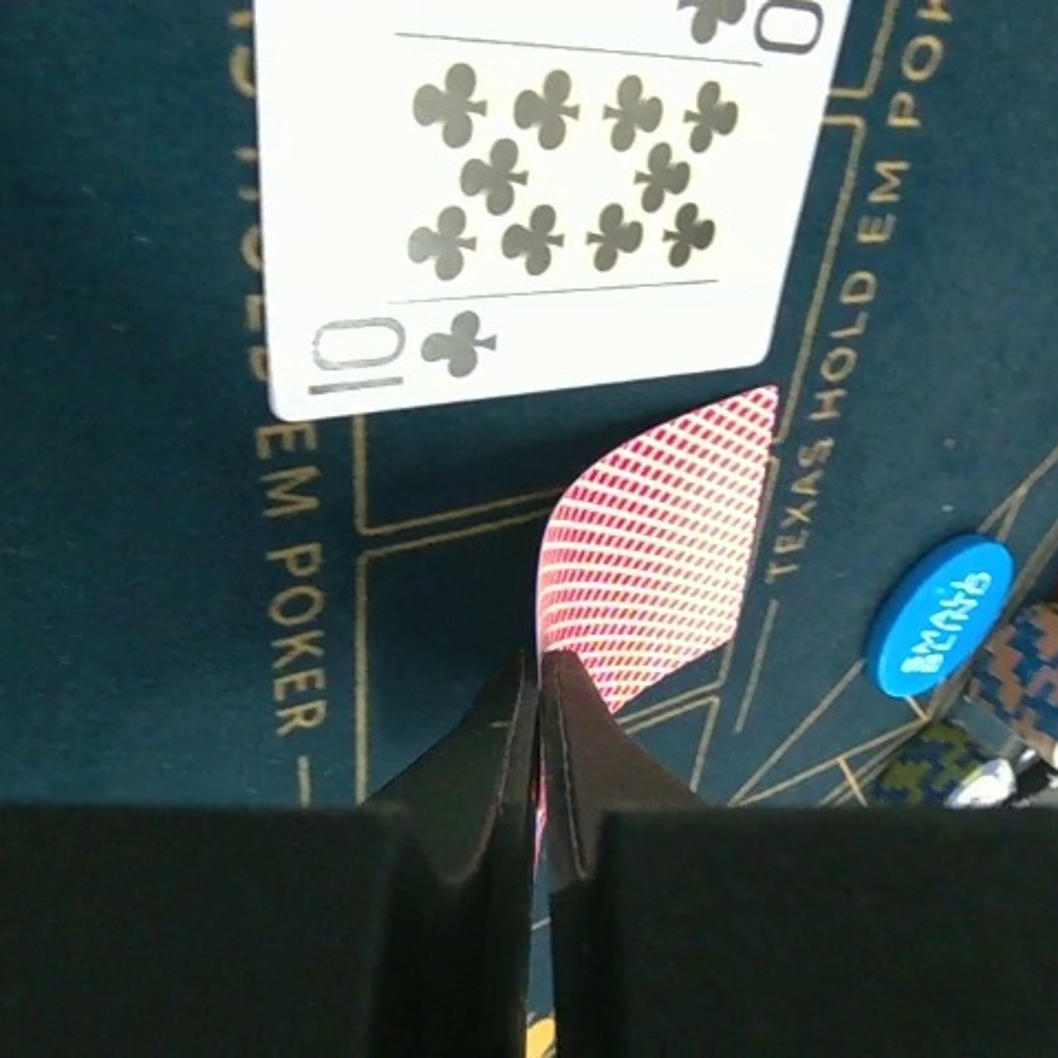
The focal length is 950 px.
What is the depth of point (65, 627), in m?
0.13
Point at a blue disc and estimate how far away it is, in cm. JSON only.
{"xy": [942, 607], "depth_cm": 25.0}
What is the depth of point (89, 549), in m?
0.12
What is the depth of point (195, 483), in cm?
12.5
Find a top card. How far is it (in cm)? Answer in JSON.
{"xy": [538, 159], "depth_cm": 12.7}
